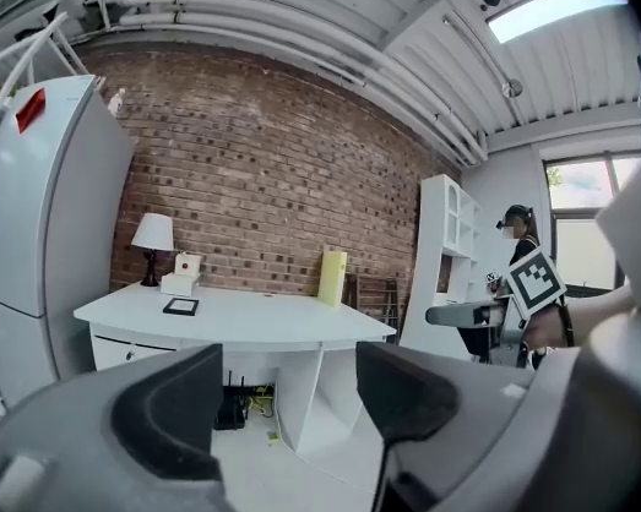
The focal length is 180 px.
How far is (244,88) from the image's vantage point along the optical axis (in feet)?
3.12

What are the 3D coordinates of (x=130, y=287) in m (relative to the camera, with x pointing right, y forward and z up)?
(-0.867, 0.586, -0.148)

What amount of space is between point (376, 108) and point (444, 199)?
104.2cm

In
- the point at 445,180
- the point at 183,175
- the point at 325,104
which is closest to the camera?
the point at 183,175

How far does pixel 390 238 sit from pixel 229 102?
1.60 m

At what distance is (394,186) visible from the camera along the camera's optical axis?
1581 millimetres

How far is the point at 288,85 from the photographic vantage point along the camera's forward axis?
1.09 m

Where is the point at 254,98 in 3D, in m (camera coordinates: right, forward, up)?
(-0.417, 0.990, 1.091)

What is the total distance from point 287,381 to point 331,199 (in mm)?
1202

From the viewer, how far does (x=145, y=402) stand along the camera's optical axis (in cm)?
2.9

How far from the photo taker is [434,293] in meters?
1.46

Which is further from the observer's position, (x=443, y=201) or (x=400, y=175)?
(x=400, y=175)

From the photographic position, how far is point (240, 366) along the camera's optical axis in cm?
98.2

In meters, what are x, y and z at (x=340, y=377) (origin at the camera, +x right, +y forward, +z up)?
(0.141, 1.045, -0.762)

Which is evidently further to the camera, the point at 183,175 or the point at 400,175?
the point at 400,175

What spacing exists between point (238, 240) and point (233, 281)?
24.5 cm

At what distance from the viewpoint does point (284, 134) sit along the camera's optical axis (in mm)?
1107

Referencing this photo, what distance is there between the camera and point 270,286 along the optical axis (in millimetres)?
1120

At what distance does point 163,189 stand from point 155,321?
0.80m

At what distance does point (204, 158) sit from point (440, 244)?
185.5 centimetres

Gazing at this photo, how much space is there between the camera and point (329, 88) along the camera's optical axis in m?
1.25

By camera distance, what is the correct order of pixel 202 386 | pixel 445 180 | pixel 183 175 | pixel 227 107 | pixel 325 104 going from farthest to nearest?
pixel 445 180
pixel 325 104
pixel 227 107
pixel 183 175
pixel 202 386

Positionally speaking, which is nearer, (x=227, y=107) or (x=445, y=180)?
(x=227, y=107)
